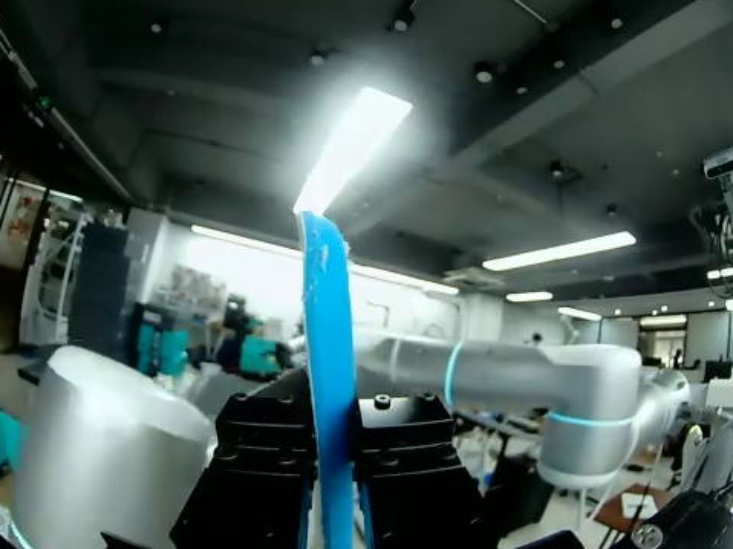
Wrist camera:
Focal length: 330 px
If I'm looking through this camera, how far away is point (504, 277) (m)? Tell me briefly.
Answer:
Point (504, 277) lies at roughly 5.51 meters from the camera.
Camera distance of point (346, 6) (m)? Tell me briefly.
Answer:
The image puts point (346, 6) at a depth of 1.52 meters.
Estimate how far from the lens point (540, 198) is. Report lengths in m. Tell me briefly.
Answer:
In camera coordinates, point (540, 198) has a depth of 2.92 meters.
